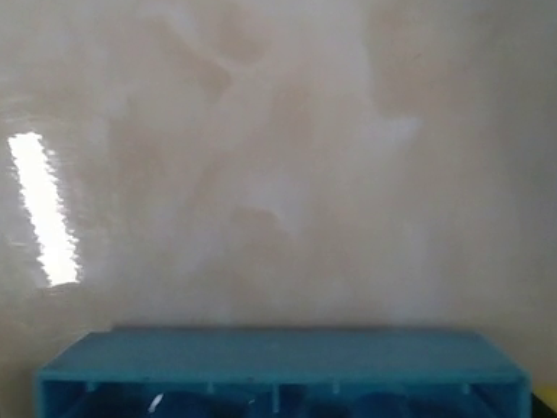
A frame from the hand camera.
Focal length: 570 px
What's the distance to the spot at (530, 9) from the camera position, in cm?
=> 9.3 cm
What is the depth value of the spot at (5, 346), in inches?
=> 3.9 in
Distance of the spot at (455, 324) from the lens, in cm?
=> 9.6 cm
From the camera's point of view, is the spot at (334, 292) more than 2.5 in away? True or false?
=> true
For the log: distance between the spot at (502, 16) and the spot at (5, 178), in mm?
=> 88 mm
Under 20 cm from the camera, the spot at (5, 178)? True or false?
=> true
